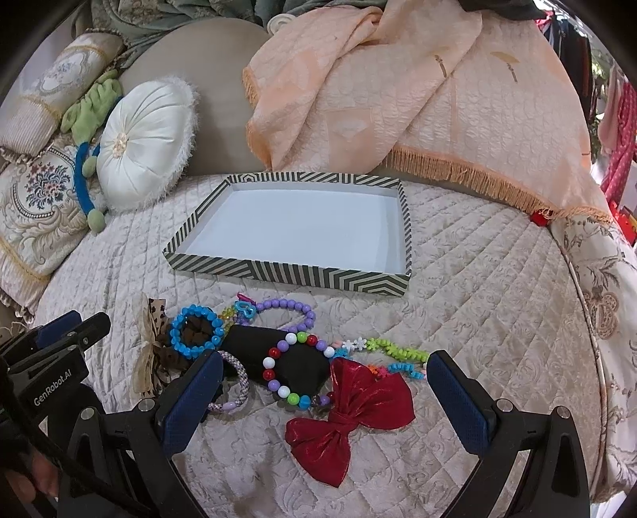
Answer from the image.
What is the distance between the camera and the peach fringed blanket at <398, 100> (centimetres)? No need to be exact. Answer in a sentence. From where the picture was taken, the peach fringed blanket at <398, 100> is about 33 cm away.
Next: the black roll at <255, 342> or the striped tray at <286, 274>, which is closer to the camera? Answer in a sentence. In the depth comparison of the black roll at <255, 342> and the striped tray at <286, 274>, the closer one is the black roll.
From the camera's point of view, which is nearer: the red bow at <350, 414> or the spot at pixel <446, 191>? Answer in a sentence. Comparing the red bow at <350, 414> with the spot at pixel <446, 191>, the nearer to the camera is the red bow at <350, 414>.
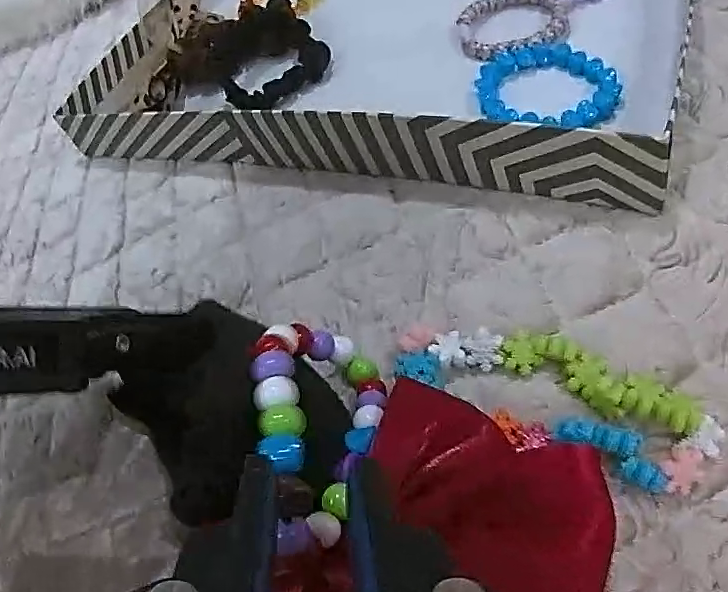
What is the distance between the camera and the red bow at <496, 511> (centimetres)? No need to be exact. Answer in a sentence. From where the picture was taken, the red bow at <496, 511> is about 13 cm away.
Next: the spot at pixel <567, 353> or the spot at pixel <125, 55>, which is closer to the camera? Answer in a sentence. In the depth comparison of the spot at pixel <567, 353> and the spot at pixel <125, 55>, the closer one is the spot at pixel <567, 353>.
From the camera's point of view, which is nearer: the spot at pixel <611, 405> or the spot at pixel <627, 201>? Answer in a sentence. Comparing the spot at pixel <611, 405> with the spot at pixel <627, 201>, the nearer to the camera is the spot at pixel <611, 405>.
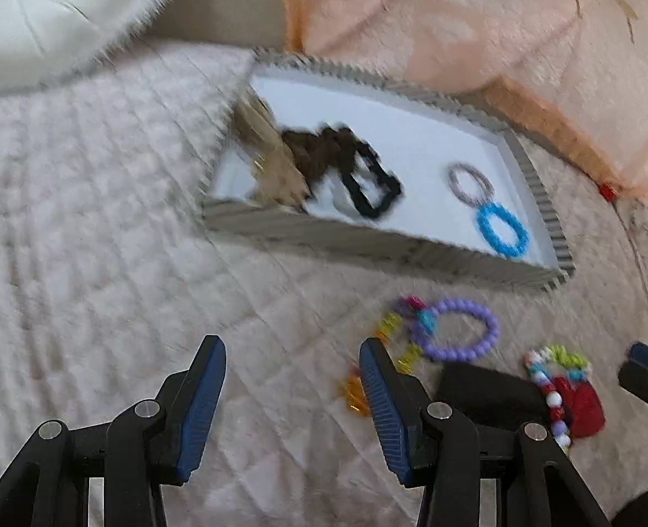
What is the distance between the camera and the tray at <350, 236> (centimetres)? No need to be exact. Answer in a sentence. From where the picture was taken, the tray at <350, 236> is about 22 cm away.
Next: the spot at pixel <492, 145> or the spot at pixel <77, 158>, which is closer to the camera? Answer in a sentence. In the depth comparison of the spot at pixel <492, 145> and the spot at pixel <77, 158>, the closer one is the spot at pixel <77, 158>.
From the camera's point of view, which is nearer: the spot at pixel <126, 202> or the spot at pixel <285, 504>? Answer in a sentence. Comparing the spot at pixel <126, 202> with the spot at pixel <285, 504>, the nearer to the camera is the spot at pixel <285, 504>.
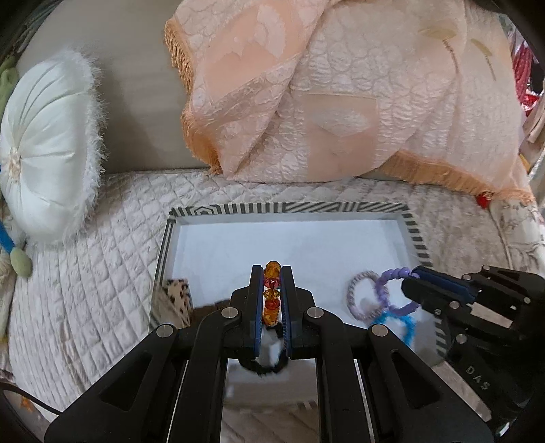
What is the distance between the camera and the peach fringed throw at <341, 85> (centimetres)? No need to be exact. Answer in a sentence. From where the picture was taken, the peach fringed throw at <341, 85> is about 21 cm away.
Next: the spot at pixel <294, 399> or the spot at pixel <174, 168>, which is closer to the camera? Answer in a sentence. In the depth comparison of the spot at pixel <294, 399> and the spot at pixel <174, 168>, the closer one is the spot at pixel <294, 399>.
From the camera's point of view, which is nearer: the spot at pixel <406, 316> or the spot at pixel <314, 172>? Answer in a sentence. Comparing the spot at pixel <406, 316> with the spot at pixel <314, 172>, the nearer to the camera is the spot at pixel <406, 316>.
